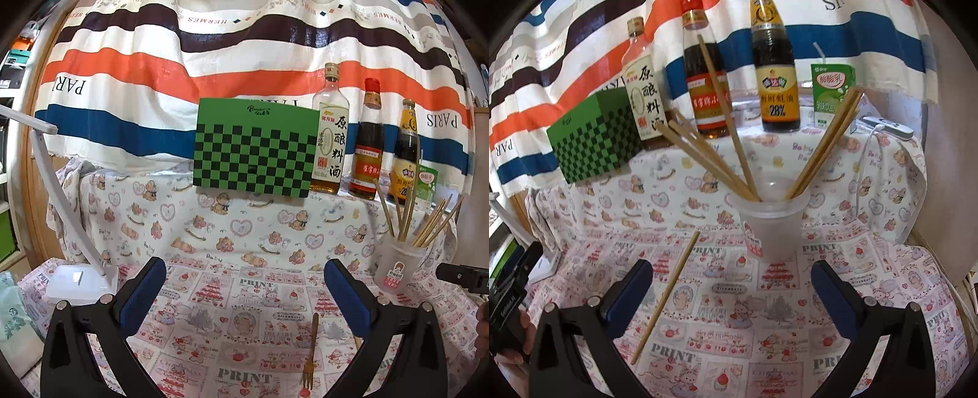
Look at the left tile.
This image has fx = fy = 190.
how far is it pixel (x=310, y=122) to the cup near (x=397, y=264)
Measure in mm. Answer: 279
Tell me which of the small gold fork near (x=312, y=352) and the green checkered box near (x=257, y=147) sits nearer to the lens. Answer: small gold fork
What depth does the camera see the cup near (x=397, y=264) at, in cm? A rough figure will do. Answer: 23
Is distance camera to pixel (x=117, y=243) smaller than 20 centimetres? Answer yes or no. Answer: No
